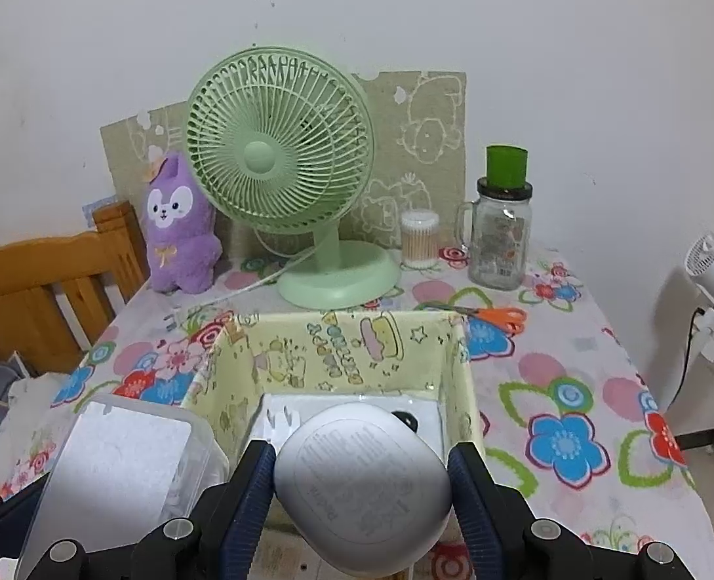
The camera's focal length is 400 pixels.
[INFO] the spot at (265, 381) compared to the spot at (325, 481), nearer: The spot at (325, 481).
[INFO] the spot at (602, 176) compared to the yellow box near (339, 353), nearer: The yellow box near (339, 353).
[INFO] the spot at (400, 324) compared to the spot at (254, 183), nearer: The spot at (400, 324).
